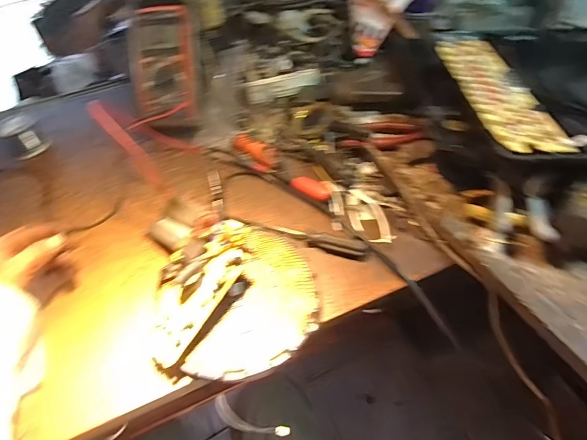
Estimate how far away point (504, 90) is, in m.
0.479
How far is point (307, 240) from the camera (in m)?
0.475
